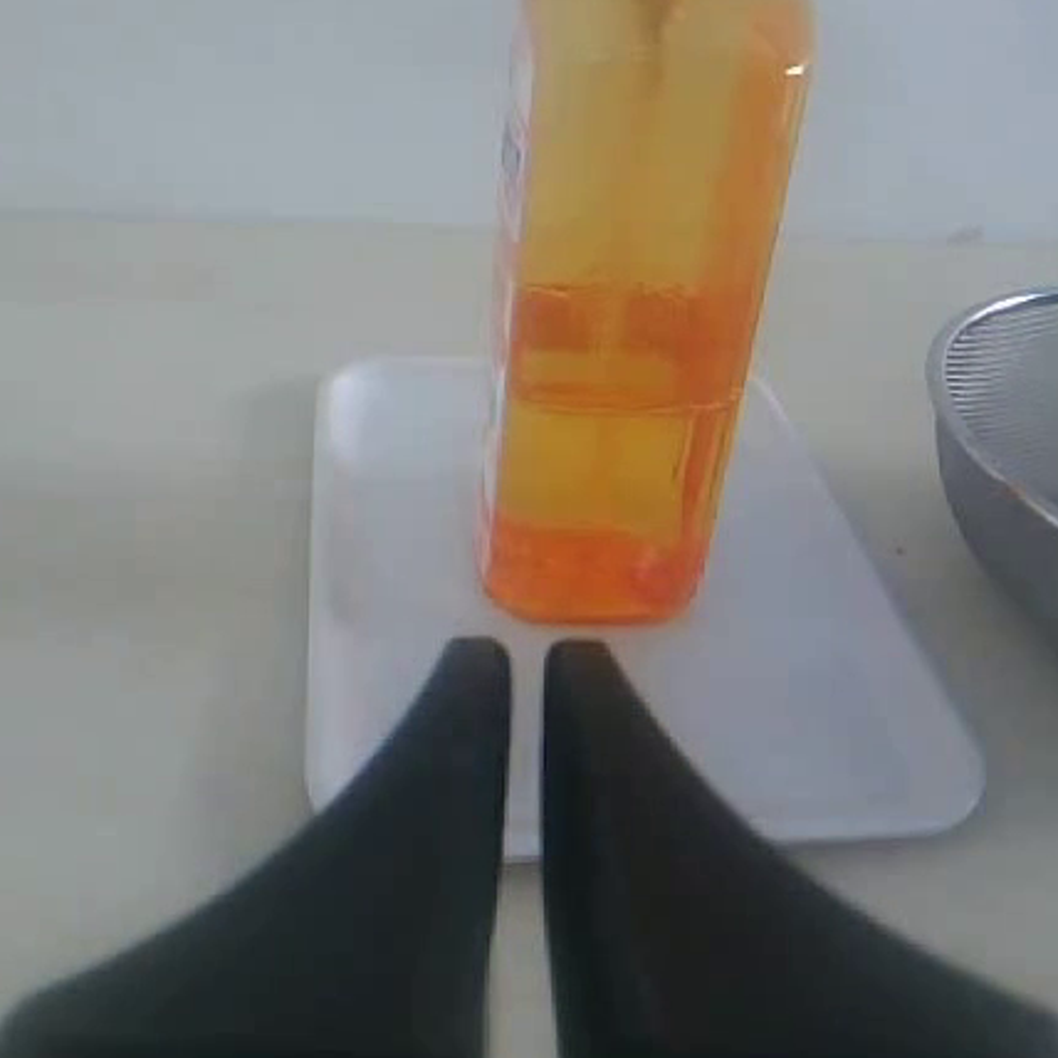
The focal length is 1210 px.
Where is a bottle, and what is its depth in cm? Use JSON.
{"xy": [663, 40], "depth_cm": 29.9}
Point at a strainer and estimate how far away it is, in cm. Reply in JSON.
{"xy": [1041, 374], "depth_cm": 46.6}
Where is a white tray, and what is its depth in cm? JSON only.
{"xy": [789, 683], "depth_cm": 38.7}
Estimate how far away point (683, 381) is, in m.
0.35
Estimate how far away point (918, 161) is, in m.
0.68
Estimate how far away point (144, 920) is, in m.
0.30
